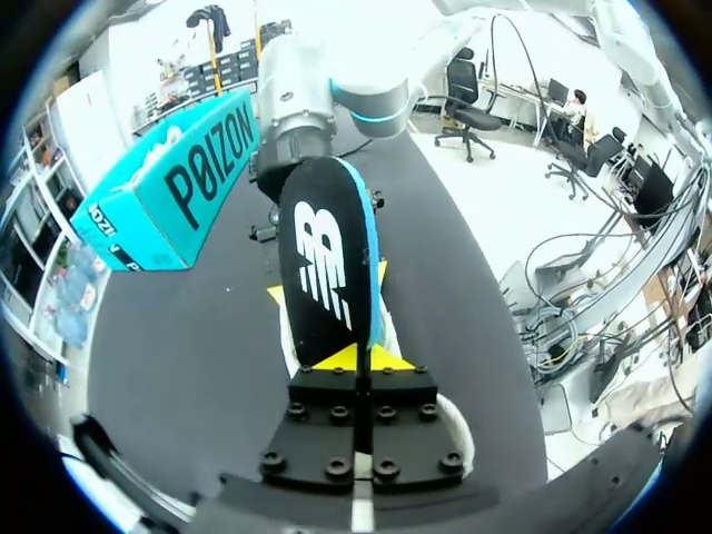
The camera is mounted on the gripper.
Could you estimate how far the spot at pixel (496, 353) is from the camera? Approx. 22.0 cm.
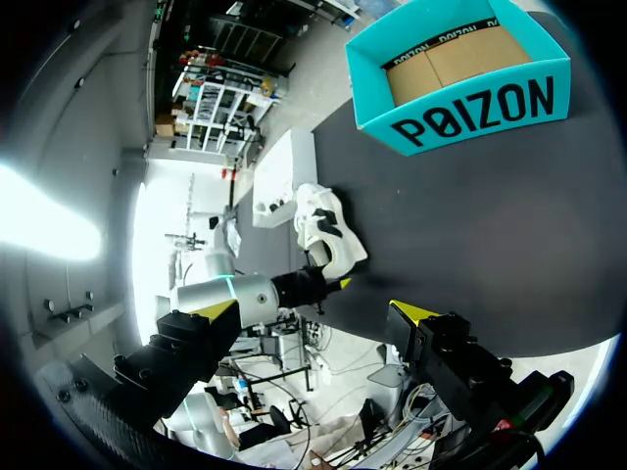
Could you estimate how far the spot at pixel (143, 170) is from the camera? Approx. 364.8 cm.
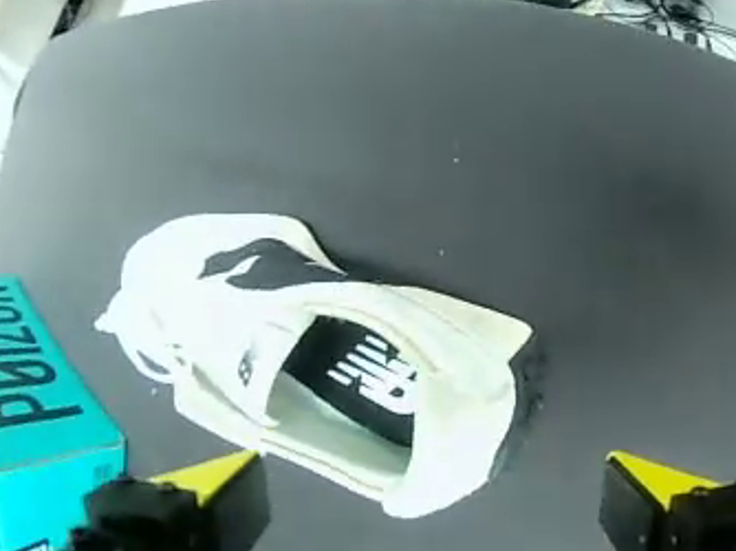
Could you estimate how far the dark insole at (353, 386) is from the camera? Approx. 23.0 cm.
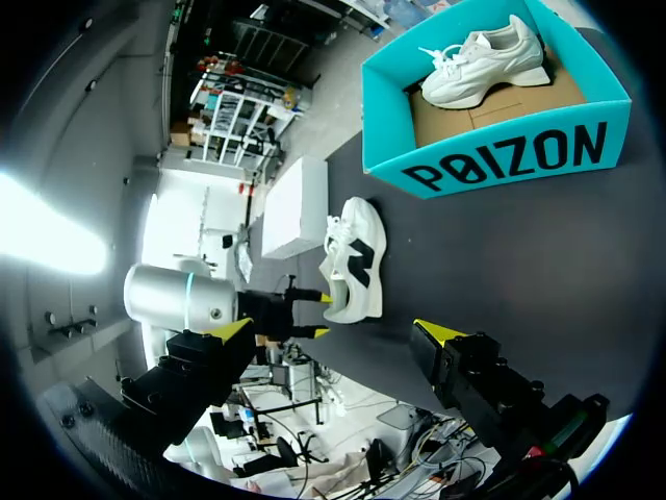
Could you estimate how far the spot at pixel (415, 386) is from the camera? Approx. 35.8 cm.
